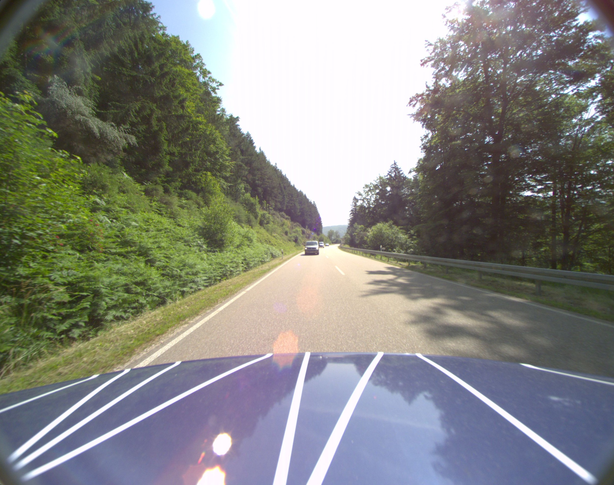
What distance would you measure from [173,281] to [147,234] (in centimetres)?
427

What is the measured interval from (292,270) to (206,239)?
20.4 ft

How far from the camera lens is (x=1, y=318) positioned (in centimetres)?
321

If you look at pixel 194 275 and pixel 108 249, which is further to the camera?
pixel 194 275

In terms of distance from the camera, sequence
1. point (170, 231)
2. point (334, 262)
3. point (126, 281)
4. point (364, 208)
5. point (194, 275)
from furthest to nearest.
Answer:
1. point (364, 208)
2. point (334, 262)
3. point (170, 231)
4. point (194, 275)
5. point (126, 281)

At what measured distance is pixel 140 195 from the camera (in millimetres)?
12983

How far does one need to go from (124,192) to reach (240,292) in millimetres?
9999

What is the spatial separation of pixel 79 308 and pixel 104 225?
3.93 meters

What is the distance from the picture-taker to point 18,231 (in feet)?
12.2

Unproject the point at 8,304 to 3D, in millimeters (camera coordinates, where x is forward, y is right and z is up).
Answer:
(3700, -5150, -1030)

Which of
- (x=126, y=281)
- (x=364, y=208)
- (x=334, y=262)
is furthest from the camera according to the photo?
(x=364, y=208)

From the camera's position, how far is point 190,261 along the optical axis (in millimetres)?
9895

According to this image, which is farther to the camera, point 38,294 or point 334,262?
point 334,262

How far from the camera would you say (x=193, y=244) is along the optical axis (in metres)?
12.5

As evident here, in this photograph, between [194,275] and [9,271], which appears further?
[194,275]

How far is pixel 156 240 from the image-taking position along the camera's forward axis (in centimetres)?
955

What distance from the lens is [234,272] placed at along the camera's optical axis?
40.2 feet

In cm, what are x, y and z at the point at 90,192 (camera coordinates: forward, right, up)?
(929, -939, 224)

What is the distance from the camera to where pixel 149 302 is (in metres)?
6.17

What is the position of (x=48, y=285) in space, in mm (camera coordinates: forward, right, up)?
(4136, -4986, -788)

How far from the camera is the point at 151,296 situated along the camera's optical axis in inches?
253

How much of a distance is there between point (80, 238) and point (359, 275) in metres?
10.1

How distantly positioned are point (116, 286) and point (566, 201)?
44901 millimetres
